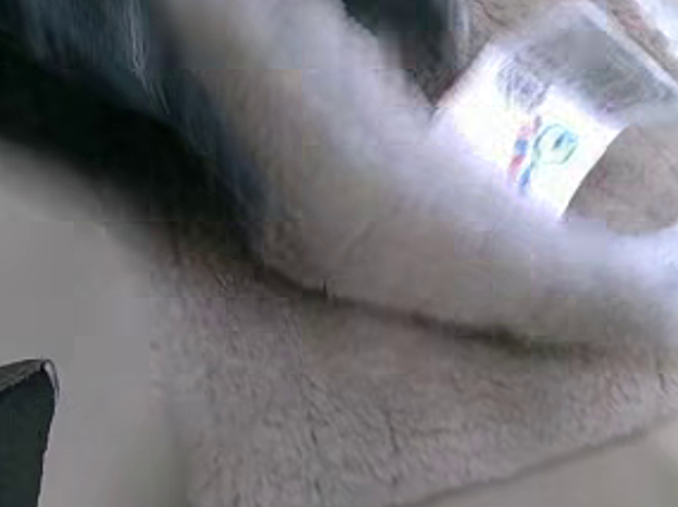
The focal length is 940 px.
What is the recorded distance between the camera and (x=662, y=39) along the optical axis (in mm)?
185

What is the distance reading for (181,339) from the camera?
14.1cm

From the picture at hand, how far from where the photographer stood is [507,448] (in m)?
0.145

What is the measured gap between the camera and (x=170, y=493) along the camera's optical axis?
0.132 m

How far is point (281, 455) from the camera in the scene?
0.448 feet

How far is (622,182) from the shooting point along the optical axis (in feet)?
0.536

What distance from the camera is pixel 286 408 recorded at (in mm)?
140

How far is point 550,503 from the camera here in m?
0.141

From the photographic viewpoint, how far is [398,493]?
138 millimetres

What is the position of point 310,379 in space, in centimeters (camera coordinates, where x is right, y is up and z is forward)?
(-0.4, -1.9, 14.3)
